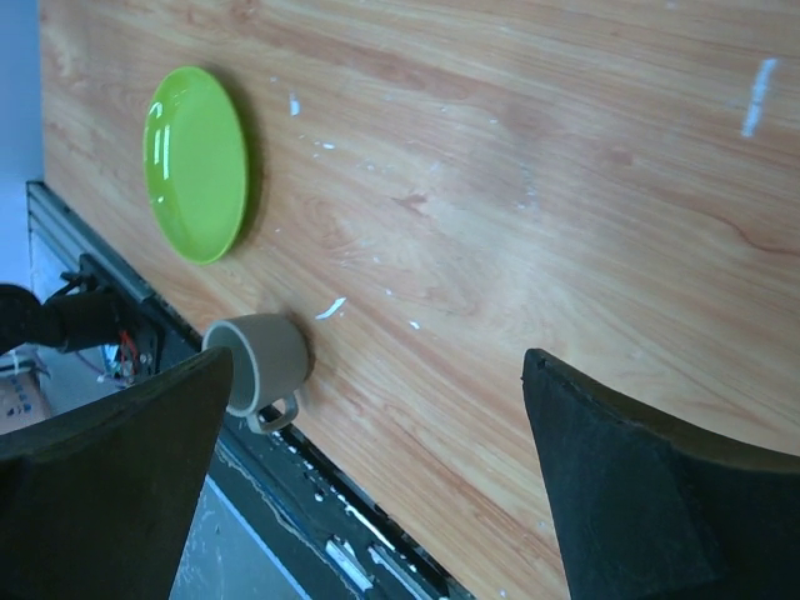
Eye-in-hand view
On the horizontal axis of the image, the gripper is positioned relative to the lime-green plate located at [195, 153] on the right.
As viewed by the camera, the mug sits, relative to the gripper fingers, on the left.
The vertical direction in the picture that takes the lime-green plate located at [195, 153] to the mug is down.
